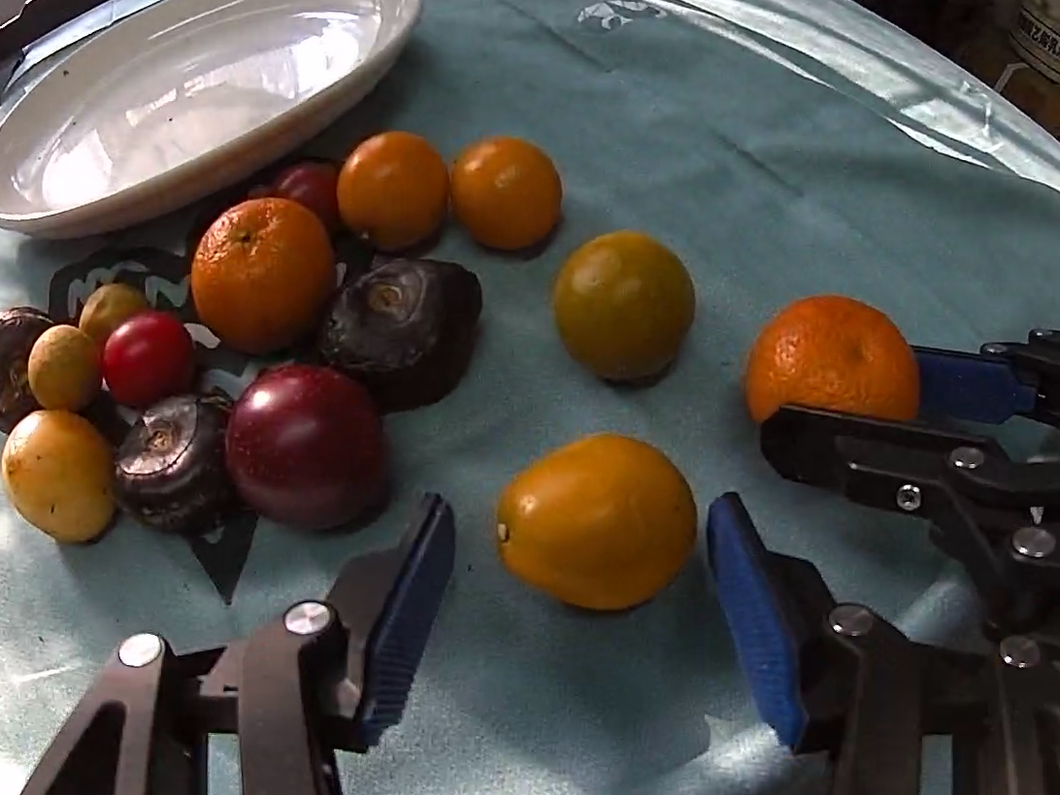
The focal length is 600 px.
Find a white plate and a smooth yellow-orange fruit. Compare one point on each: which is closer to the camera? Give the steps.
White plate: pixel (179, 101), depth: about 24.2 cm
Smooth yellow-orange fruit: pixel (599, 522), depth: about 11.2 cm
Comparison: 11.2 < 24.2
Answer: smooth yellow-orange fruit
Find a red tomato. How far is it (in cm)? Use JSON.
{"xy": [146, 360], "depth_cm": 13.6}
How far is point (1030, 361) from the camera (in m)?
0.13
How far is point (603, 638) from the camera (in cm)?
12.4
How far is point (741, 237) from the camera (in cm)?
20.4
